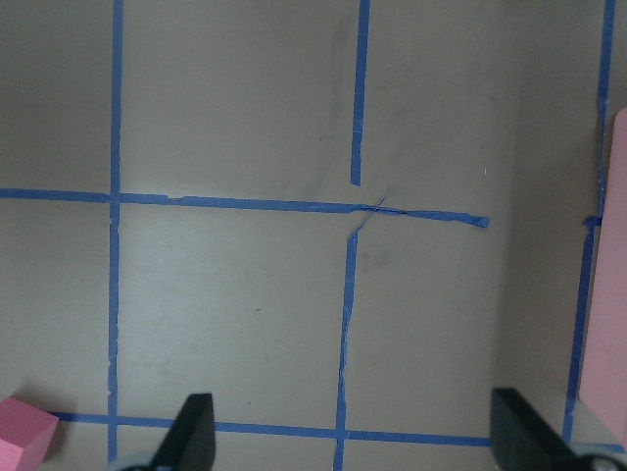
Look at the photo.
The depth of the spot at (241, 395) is 477 mm.
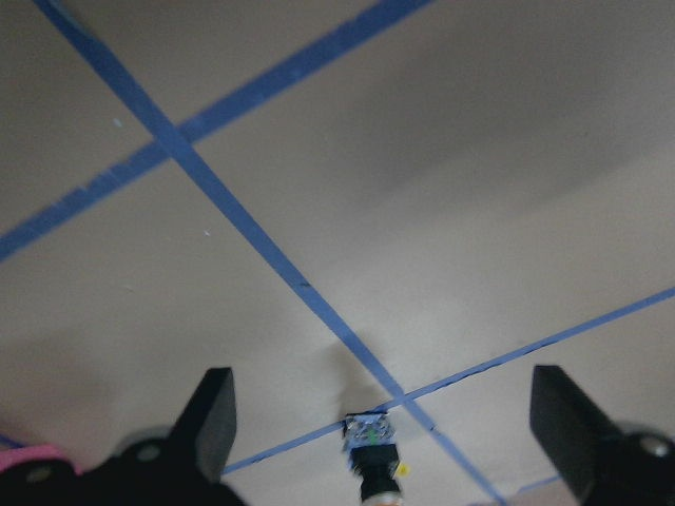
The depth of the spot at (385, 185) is 217 mm.
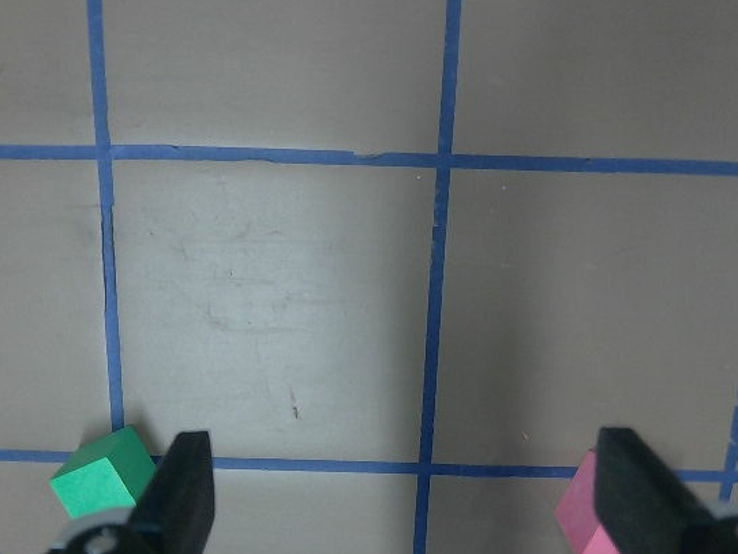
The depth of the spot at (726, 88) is 440 mm.
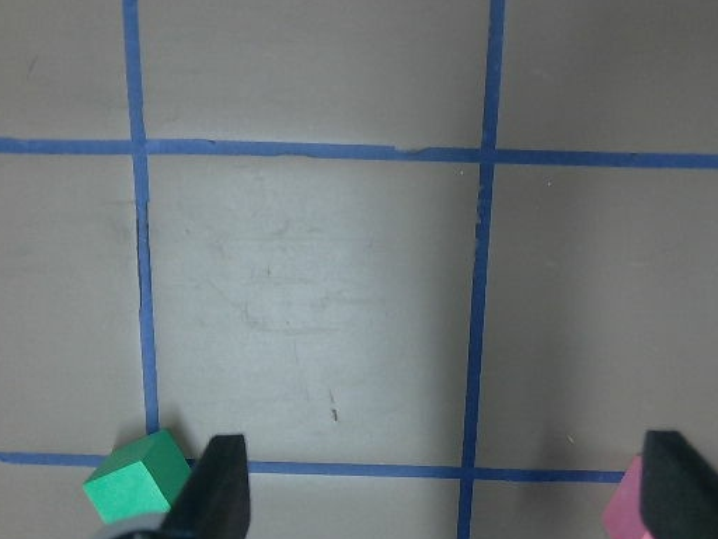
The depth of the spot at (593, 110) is 434 mm.
